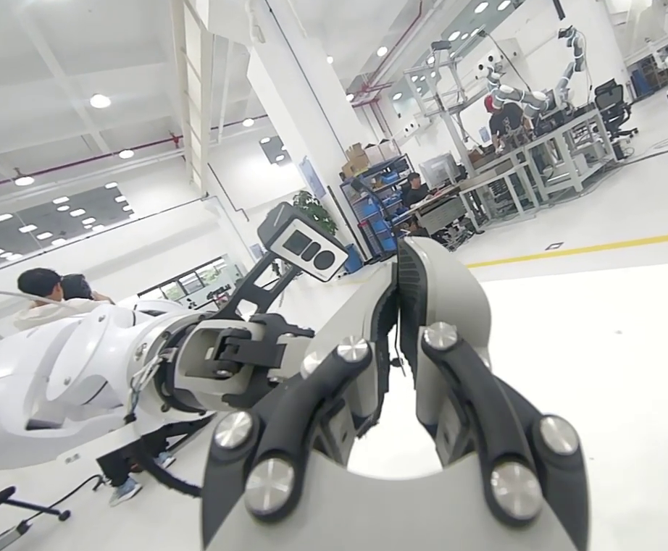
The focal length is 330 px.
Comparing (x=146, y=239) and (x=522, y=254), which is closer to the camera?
(x=522, y=254)

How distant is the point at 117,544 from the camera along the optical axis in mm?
2107

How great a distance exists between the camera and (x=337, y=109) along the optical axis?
500.7 centimetres

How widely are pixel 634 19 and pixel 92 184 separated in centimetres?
999.1

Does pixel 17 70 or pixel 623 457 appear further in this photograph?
pixel 17 70

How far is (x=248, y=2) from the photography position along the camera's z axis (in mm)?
4615

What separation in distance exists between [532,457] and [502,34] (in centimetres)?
783.1

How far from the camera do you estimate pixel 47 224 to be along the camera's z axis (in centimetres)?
706.1

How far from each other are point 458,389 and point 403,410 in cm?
41.7

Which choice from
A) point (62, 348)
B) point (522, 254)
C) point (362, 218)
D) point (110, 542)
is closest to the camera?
point (62, 348)

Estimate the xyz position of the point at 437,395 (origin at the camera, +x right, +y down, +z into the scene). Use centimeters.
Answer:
(2.9, 3.2, 8.4)

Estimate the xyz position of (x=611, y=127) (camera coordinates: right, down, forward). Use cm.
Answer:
(365.6, -196.6, 352.4)

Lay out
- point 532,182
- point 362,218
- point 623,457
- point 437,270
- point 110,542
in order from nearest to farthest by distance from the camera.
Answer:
point 437,270
point 623,457
point 110,542
point 532,182
point 362,218

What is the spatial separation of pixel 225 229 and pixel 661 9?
8.796m

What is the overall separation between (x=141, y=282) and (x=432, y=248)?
26.440 feet

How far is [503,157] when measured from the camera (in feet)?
11.356

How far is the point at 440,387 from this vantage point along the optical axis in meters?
0.082

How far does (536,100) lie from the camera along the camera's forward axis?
305.2 cm

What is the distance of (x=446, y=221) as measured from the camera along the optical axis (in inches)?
164.91

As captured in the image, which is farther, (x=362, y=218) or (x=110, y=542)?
(x=362, y=218)

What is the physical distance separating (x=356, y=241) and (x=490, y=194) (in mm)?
2194

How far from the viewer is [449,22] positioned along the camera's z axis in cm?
602.4

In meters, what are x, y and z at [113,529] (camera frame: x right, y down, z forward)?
(-1.242, 1.486, 2.283)
